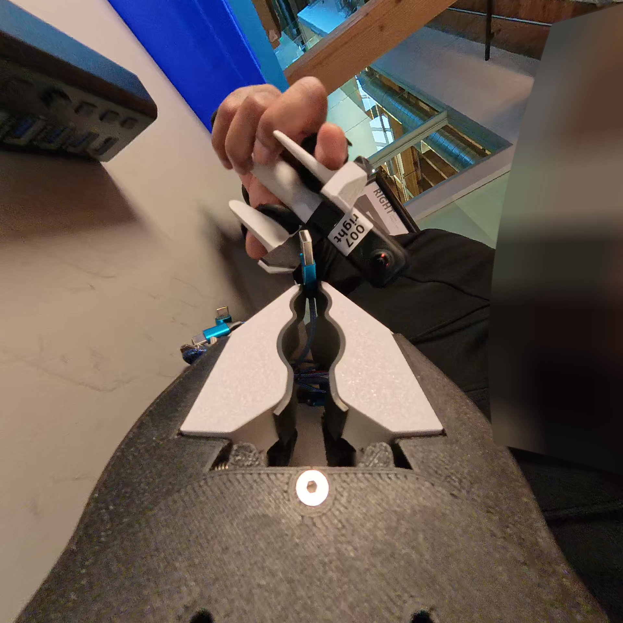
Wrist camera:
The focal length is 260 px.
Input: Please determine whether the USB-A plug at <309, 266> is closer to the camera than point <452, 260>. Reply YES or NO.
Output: YES.
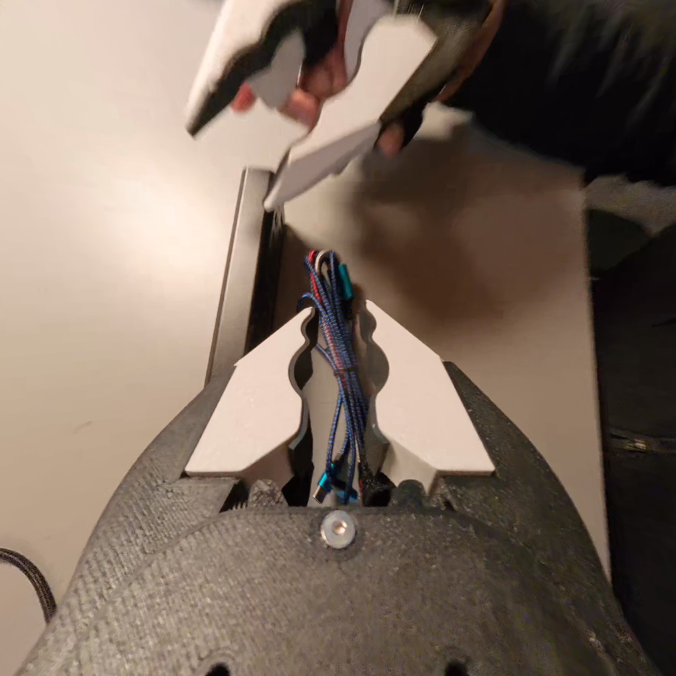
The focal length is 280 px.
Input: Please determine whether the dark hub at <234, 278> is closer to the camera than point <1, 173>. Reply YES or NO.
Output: YES.
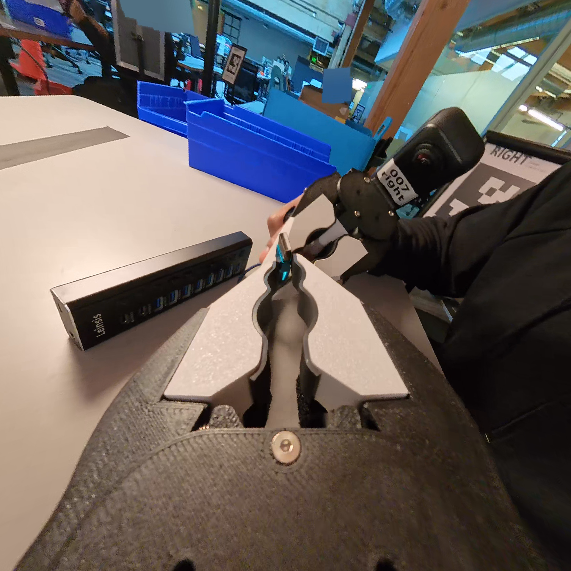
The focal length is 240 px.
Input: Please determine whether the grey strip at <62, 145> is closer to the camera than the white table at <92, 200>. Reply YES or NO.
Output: NO.
